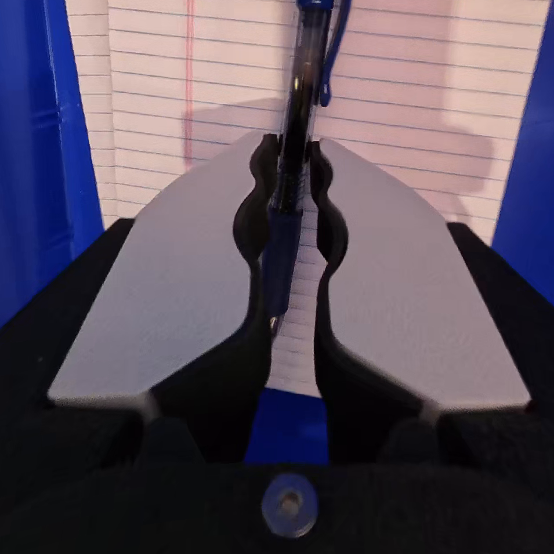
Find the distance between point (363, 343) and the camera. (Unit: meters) Looking through the camera, point (363, 343) is about 0.073 meters away.
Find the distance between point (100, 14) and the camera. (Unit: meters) Looking through the camera, point (100, 14) is about 0.137 meters away.
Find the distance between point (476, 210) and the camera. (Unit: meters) Looking through the camera, point (476, 210) is about 0.147 meters away.
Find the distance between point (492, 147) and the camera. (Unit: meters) Looking through the camera, point (492, 147) is about 0.135 meters away.
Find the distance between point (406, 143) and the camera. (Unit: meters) Looking through the camera, point (406, 143) is about 0.139 meters away.
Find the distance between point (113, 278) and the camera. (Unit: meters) Looking through the camera, point (113, 278) is about 0.082 meters away.
